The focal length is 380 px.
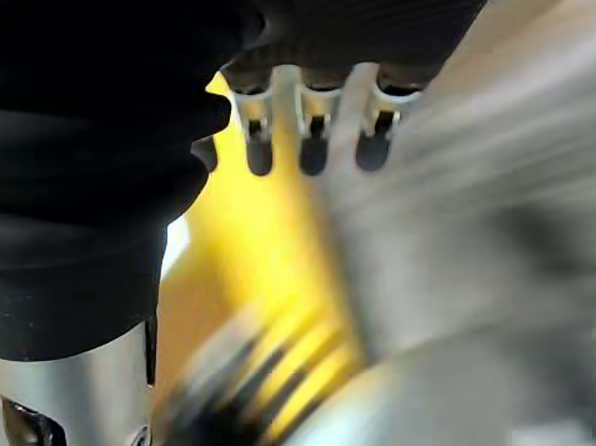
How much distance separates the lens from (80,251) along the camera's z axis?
0.198 feet

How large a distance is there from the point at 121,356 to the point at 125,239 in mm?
55

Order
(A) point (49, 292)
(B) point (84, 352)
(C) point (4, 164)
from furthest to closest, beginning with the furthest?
(B) point (84, 352) > (A) point (49, 292) > (C) point (4, 164)

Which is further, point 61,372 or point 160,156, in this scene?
point 61,372

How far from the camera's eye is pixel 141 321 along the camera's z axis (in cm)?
9.9

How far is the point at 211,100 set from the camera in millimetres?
62

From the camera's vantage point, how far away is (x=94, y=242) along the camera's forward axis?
0.197 ft

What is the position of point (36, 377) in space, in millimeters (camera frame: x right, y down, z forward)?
(-68, 41, 94)

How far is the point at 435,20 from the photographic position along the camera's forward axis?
75mm

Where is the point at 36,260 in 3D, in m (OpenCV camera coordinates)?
(-0.042, 0.006, 0.057)

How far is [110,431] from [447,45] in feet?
0.55

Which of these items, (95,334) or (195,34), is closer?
(195,34)

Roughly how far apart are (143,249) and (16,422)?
11.4 centimetres

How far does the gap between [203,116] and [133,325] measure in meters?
0.06

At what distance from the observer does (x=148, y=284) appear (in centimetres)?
8.5

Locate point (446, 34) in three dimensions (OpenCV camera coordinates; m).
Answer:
(0.032, -0.041, 0.084)

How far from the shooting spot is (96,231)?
0.06 metres

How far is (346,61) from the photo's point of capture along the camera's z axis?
0.08m

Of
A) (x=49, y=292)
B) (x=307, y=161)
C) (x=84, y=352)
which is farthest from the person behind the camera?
(x=307, y=161)

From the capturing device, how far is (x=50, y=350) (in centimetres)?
8.9

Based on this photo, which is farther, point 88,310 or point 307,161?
point 307,161

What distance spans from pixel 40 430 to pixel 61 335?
0.08 metres

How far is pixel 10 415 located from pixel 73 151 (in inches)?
5.26
